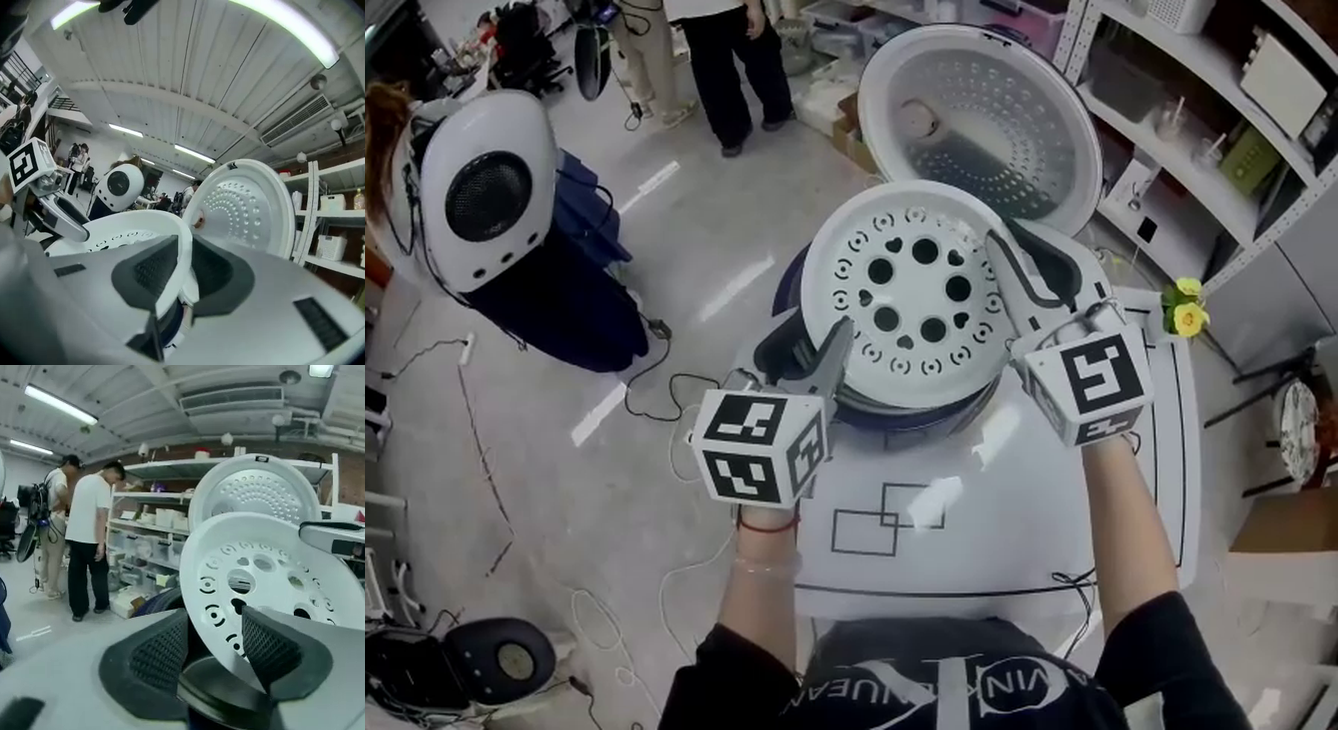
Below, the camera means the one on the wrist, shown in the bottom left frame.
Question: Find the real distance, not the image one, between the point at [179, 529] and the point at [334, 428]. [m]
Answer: 2.214 m

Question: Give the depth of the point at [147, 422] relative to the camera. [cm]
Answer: 230.6 cm

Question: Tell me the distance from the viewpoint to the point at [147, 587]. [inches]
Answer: 75.5 in

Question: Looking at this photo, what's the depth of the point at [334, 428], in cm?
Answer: 87.2 cm

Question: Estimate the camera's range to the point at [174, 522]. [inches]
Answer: 67.0 in

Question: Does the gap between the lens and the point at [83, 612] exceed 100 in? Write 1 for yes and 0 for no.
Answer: 0

